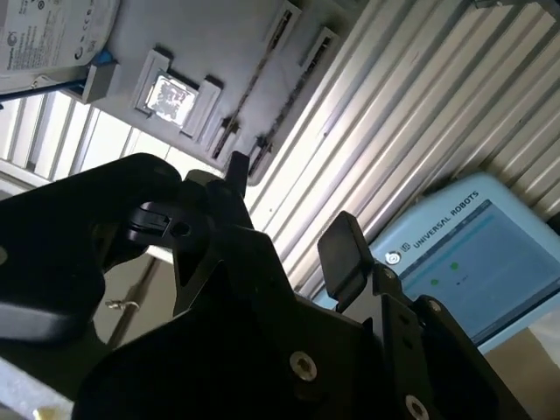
The distance between the lens and the point at (281,98) is 31 centimetres.
Out of the point at (25,284) and the point at (242,61), closest to the camera is the point at (25,284).
The point at (311,55) lies at roughly 28 centimetres from the camera.
The point at (304,270) has a depth from the camera of 41 centimetres.
The distance between the lens and the point at (508,206) is 33 centimetres.
Relative to the camera, the point at (540,34) sits at a depth of 29 centimetres.
A straight line from the point at (540,34) to the point at (304,270) would be 32 centimetres long.
